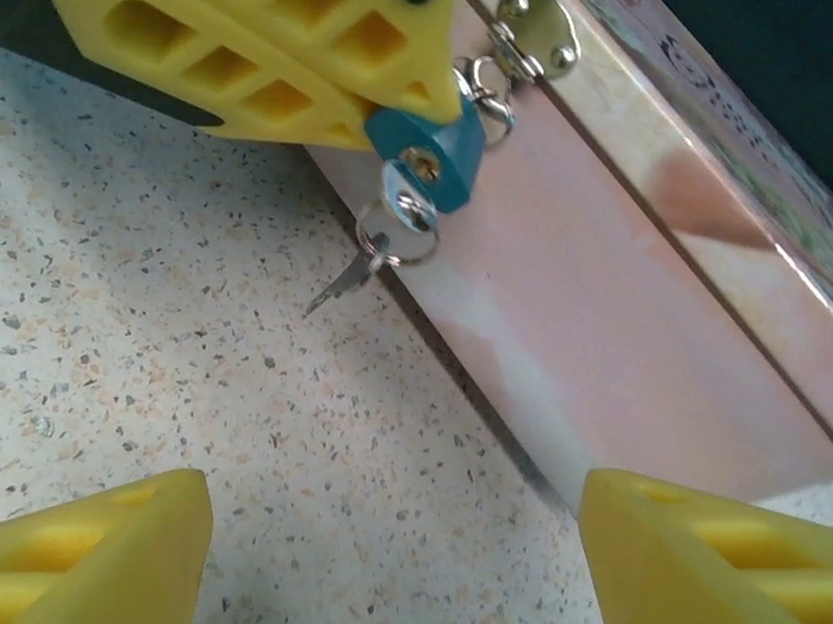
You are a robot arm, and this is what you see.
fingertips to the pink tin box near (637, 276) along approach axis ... 2 inches
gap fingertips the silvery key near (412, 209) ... 2 inches
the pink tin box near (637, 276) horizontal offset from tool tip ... Right by 2 inches
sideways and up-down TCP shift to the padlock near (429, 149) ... Right by 0 inches, then up by 2 inches
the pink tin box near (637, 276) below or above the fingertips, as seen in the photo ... Above
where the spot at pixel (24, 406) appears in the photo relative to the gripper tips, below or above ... Above
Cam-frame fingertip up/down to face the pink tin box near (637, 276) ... Up
